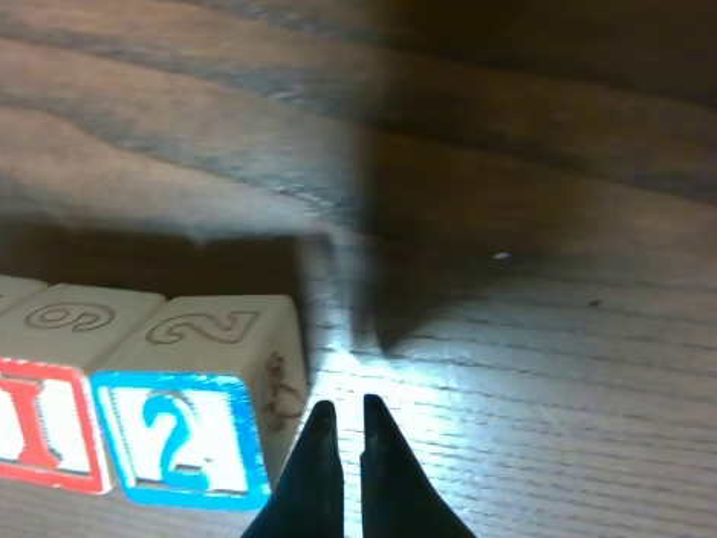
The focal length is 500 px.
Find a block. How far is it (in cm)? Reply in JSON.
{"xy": [23, 362], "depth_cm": 8.5}
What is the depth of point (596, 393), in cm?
9.9
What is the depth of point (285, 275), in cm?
10.2
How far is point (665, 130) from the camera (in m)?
0.080
